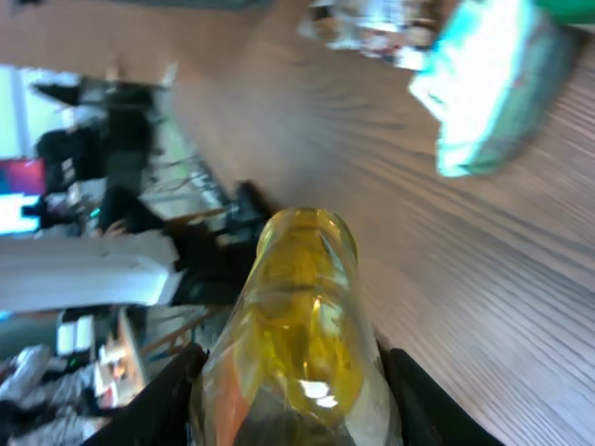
Question: At what distance from the camera does the surface at (492, 88) appear? Roughly is fine.
Answer: 236 mm

Question: At what distance from the camera does the surface at (254, 40) appear? Roughly is fine.
Answer: 592 mm

Question: At what distance from the camera does the surface at (104, 338) appear? Roughly is fine.
Answer: 2147 mm

Question: At what distance from the camera does the surface at (513, 260) appear? Roughly is fine.
Answer: 288 mm

Question: At what distance from the camera does the surface at (370, 226) appear? Roughly is fine.
Answer: 415 mm

Question: At what distance from the camera does the surface at (127, 259) appear? Roughly is fine.
Answer: 386 mm

Question: The surface at (190, 78) is how far from the camera? Roughly is fine.
Answer: 837 mm

